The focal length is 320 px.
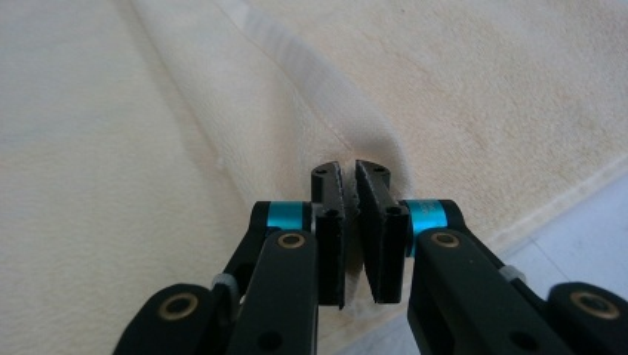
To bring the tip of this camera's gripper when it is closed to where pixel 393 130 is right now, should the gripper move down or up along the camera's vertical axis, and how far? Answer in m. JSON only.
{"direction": "up", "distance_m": 0.030}

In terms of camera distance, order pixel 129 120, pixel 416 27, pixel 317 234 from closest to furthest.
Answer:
pixel 317 234 → pixel 129 120 → pixel 416 27

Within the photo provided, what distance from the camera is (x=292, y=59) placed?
0.580 ft

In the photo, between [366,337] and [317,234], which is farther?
[366,337]

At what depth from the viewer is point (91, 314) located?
0.129 metres

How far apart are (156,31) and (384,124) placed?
161 millimetres

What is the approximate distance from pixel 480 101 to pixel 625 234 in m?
0.085

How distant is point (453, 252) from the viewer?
0.065 meters

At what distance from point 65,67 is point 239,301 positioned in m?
0.216

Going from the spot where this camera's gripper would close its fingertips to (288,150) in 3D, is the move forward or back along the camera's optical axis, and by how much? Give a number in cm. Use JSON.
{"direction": "forward", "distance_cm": 3.4}

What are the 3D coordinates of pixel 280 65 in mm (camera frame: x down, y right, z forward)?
(-61, -18, 175)

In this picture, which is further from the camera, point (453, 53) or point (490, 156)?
point (453, 53)

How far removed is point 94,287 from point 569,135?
0.229 meters

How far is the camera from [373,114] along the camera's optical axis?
162 millimetres

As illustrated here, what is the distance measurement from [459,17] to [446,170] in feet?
0.372

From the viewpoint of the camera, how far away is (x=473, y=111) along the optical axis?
6.57 inches

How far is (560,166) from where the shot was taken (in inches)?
5.89

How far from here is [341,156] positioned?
0.139 m

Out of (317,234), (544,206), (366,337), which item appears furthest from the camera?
(544,206)

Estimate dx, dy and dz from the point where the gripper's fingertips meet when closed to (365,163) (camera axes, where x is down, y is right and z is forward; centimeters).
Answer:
(-1.2, 1.0, 0.6)

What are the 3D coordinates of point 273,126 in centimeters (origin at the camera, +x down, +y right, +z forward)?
(-2.5, -2.0, 15.7)

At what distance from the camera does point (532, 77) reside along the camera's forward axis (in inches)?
6.90

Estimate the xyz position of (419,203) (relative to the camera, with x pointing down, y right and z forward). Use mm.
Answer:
(7, 28, 85)

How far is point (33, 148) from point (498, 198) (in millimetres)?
236

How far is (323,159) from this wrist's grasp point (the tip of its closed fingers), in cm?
3.0

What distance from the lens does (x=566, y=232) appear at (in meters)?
0.135

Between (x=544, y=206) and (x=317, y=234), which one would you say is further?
(x=544, y=206)
